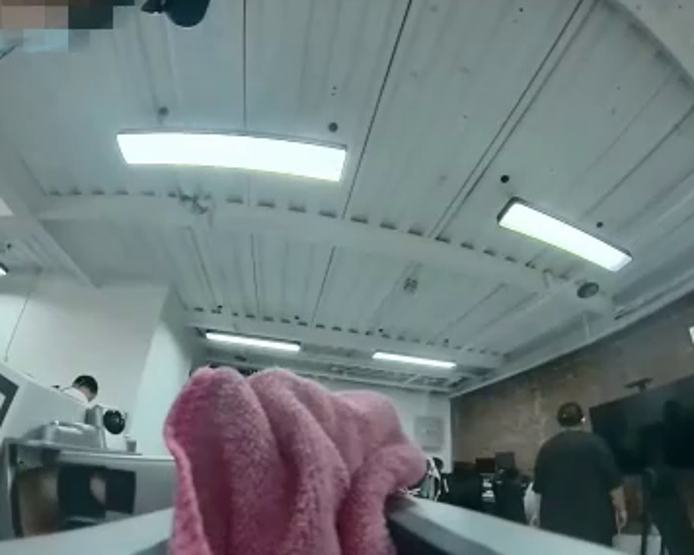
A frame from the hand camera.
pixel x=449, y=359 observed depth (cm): 442
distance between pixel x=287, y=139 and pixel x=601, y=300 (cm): 371
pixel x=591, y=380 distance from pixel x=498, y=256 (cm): 217
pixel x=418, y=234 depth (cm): 262
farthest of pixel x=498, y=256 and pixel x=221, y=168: pixel x=498, y=256
